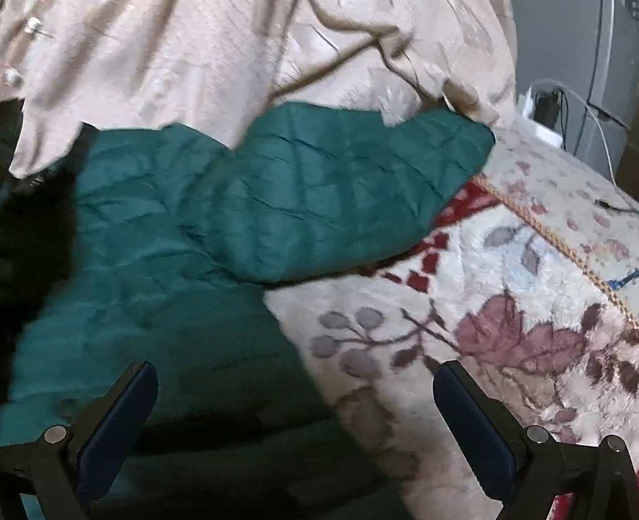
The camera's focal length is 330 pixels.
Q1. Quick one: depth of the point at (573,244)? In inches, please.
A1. About 10.2 inches.

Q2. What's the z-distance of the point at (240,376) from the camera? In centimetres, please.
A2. Close to 17.6 centimetres.

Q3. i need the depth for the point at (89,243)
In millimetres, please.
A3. Roughly 262 millimetres from the viewpoint.

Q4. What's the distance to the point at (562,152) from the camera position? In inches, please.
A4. 18.7 inches, roughly.

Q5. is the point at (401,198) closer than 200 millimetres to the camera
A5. No.

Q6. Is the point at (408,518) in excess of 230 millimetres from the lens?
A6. No.

